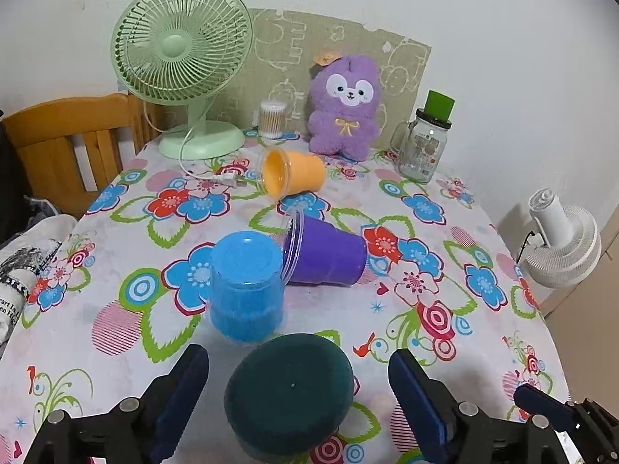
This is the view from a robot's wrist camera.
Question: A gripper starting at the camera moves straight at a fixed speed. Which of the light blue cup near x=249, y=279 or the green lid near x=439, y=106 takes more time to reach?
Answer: the green lid

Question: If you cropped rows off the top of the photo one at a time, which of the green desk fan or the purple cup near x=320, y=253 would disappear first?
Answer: the green desk fan

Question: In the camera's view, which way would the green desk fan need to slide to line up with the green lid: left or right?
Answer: right

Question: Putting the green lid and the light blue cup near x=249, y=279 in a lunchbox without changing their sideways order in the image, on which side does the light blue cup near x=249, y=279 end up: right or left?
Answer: left

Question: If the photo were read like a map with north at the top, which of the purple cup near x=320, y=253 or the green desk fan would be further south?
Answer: the purple cup

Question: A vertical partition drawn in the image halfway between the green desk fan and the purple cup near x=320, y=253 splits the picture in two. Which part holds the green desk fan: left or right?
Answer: left

